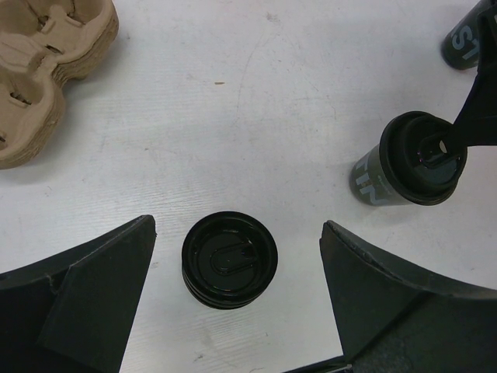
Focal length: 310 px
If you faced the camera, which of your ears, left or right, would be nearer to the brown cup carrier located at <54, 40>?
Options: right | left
right
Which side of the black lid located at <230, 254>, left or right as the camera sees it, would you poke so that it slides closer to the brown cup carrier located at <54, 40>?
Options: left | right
right
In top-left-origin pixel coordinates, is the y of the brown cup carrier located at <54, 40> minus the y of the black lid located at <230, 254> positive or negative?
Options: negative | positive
negative
